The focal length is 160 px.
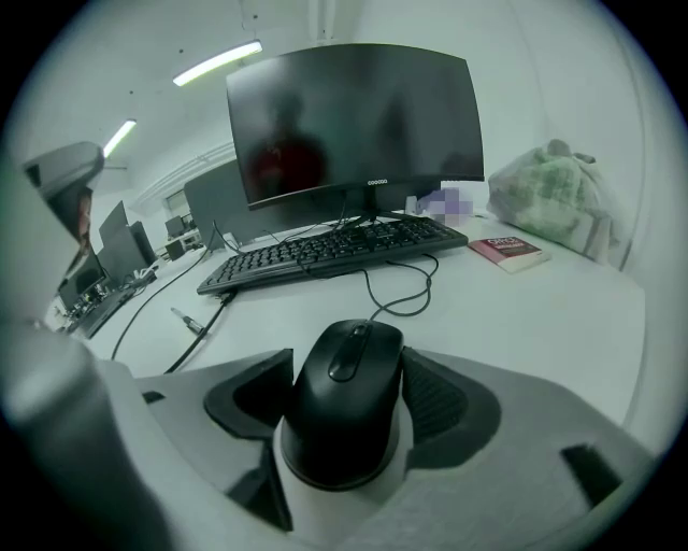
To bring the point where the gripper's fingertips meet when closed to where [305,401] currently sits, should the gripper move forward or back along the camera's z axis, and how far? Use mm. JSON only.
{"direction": "back", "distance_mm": 39}

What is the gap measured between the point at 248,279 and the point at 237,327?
7.7 centimetres

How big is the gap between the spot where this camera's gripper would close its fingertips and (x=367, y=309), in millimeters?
65

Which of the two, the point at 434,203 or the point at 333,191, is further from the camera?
the point at 434,203

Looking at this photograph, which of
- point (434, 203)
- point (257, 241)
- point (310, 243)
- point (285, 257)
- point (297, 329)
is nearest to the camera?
point (297, 329)

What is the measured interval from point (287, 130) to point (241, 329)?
15.03 inches

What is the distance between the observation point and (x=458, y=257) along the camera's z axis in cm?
21.5

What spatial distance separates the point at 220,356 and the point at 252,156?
38.7 cm

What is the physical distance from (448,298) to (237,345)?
229mm

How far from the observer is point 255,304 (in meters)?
0.20

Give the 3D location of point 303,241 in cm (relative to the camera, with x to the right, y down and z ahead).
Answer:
(-7.7, -5.3, 28.8)

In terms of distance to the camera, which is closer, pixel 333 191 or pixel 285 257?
pixel 285 257

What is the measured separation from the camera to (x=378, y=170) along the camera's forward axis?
322 millimetres

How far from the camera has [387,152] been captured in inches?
11.95

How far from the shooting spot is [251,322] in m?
0.17

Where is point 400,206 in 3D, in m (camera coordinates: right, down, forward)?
(0.173, -0.202, 0.474)

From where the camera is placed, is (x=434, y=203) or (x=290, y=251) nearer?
(x=290, y=251)

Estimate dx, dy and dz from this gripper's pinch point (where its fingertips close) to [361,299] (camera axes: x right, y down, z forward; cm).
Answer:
(2.5, -2.0, 7.1)

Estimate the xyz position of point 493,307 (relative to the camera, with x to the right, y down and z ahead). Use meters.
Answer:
(0.151, 0.038, 0.127)

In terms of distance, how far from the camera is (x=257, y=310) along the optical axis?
0.19m

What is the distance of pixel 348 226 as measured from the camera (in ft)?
1.28

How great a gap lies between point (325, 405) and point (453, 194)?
1.767 feet

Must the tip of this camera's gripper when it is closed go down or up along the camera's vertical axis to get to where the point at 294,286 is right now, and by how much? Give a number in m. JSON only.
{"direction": "up", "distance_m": 0.030}

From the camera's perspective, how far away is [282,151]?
0.29 meters

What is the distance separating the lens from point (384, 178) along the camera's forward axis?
1.085 ft

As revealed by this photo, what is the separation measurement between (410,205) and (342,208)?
0.21 m

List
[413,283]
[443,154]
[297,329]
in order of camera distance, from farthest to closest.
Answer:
[443,154] → [413,283] → [297,329]
